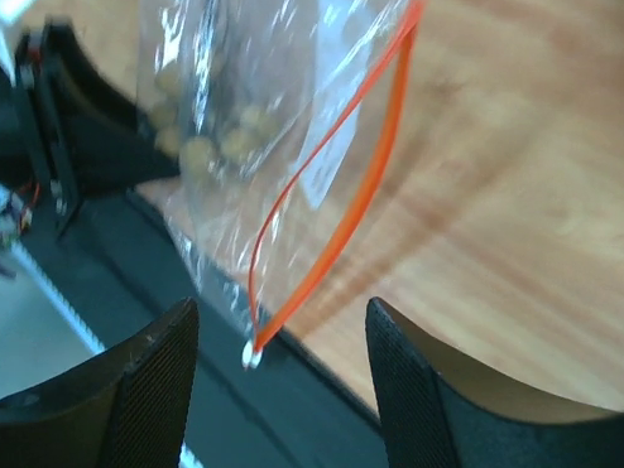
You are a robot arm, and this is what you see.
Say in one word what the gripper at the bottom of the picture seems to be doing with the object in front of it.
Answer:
Zipping
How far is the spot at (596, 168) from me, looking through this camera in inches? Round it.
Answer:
11
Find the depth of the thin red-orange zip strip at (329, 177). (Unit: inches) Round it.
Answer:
14
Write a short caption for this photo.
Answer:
Black gripper fingers reach toward a clear plastic bag with orange edging on a wooden surface.
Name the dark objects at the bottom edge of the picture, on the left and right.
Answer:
Black gripper fingers
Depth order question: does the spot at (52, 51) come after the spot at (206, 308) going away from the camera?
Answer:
no
